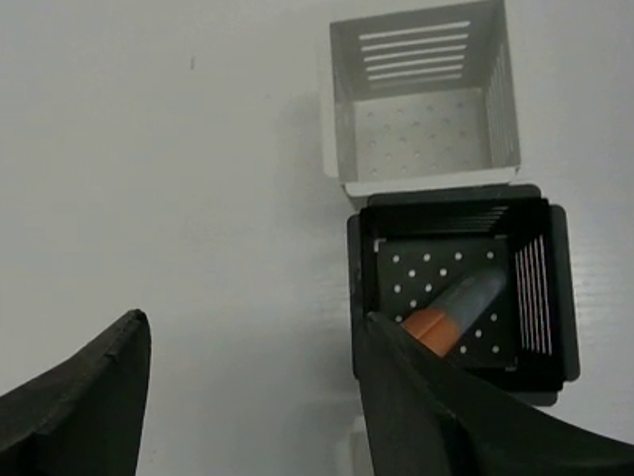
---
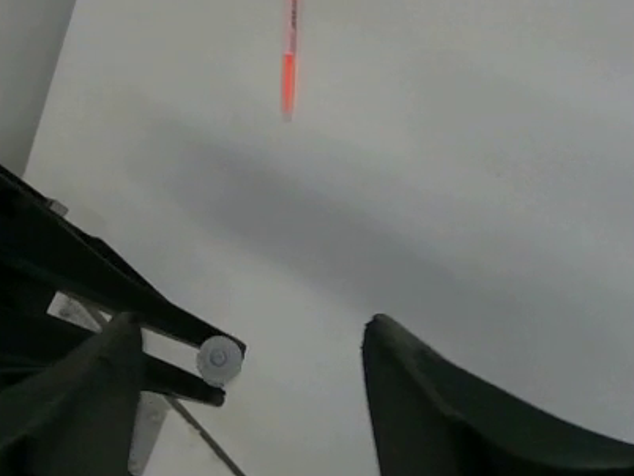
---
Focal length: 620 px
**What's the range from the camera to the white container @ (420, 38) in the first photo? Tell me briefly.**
Estimated at 297 mm.

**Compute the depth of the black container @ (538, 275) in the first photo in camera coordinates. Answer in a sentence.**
The camera is 275 mm from the black container @ (538, 275) in the first photo.

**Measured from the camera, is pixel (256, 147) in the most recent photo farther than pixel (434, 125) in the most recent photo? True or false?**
true

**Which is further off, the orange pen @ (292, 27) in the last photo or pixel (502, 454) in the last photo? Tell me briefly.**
Looks like the orange pen @ (292, 27) in the last photo.

